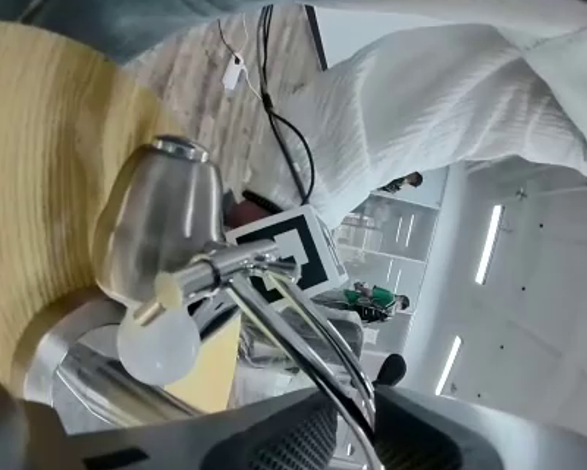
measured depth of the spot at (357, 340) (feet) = 3
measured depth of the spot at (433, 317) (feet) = 13
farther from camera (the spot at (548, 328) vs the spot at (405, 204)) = spot at (405, 204)
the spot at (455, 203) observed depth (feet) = 13
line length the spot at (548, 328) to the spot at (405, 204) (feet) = 11
